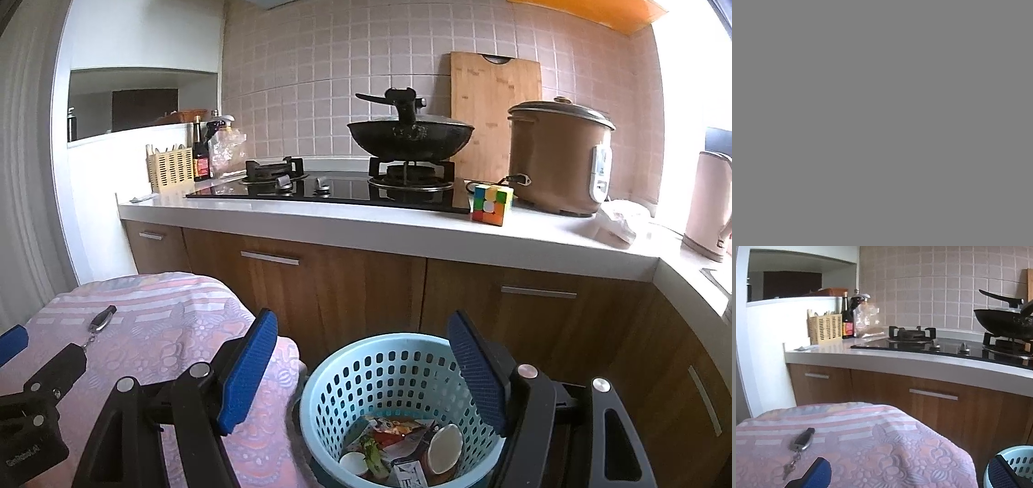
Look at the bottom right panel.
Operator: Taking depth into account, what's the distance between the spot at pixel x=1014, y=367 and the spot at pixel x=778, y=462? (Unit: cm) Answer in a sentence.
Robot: From the spot at pixel x=1014, y=367 to the spot at pixel x=778, y=462 it is 61.5 cm.
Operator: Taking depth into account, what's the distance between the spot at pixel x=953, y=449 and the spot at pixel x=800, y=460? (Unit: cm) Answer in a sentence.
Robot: From the spot at pixel x=953, y=449 to the spot at pixel x=800, y=460 it is 29.3 cm.
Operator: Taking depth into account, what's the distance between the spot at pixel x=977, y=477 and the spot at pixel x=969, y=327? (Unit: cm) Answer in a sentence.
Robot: From the spot at pixel x=977, y=477 to the spot at pixel x=969, y=327 it is 74.4 cm.
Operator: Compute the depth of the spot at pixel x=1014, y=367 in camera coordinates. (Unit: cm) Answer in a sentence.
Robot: The depth of the spot at pixel x=1014, y=367 is 46.6 cm.
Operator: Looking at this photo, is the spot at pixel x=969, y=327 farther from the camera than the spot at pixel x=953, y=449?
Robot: Yes.
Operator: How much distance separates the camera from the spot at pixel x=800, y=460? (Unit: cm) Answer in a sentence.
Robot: The spot at pixel x=800, y=460 has a depth from the camera of 31.0 cm.
